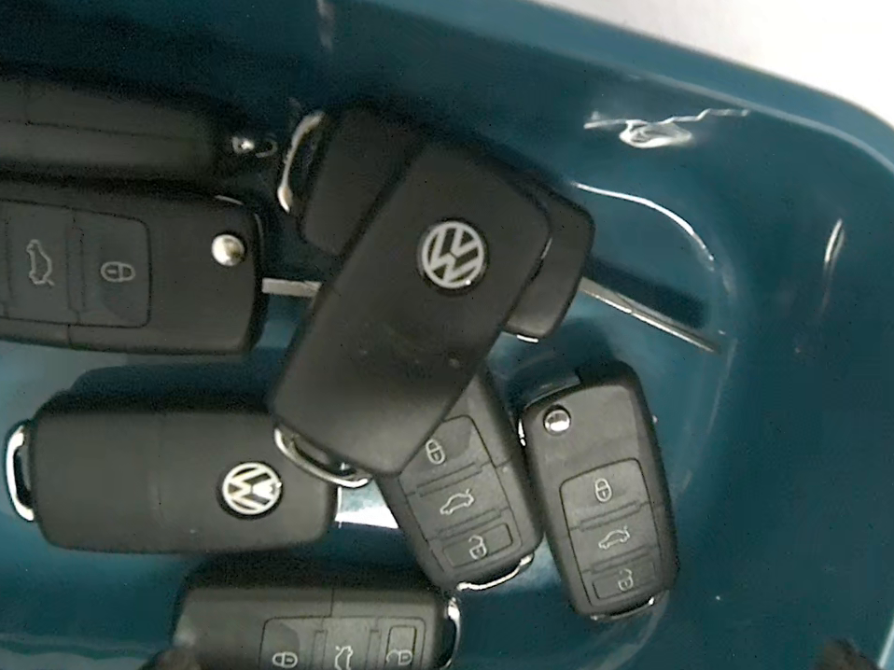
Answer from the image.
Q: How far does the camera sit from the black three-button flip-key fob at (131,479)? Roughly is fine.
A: Around 13 centimeters.
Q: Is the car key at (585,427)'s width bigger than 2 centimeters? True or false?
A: true
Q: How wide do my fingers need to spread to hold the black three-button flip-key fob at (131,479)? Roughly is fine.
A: About 3 centimeters across.
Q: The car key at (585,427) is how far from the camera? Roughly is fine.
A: 15 centimeters, roughly.
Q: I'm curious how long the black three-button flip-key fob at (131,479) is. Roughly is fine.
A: It's about 7 centimeters long.
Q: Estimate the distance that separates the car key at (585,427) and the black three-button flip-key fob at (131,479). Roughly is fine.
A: Approximately 10 centimeters.
